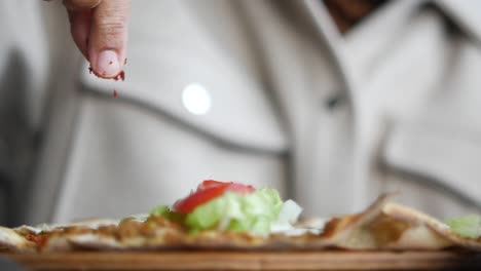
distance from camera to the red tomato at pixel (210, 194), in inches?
Along the camera's viewing axis, the red tomato at pixel (210, 194) is 18.9 inches out.
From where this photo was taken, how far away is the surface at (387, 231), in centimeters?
The surface at (387, 231) has a depth from the camera of 47.6 centimeters.
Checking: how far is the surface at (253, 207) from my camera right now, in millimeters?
Relative to the camera, the surface at (253, 207) sits at a depth of 473 millimeters.
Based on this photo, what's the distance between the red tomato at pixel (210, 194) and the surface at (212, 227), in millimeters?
The real-world distance between the red tomato at pixel (210, 194) and the surface at (212, 227) is approximately 23 millimeters.
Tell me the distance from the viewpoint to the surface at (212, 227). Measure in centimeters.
Looking through the camera, the surface at (212, 227) is about 46.3 centimeters away.
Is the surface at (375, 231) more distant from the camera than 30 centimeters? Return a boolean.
true
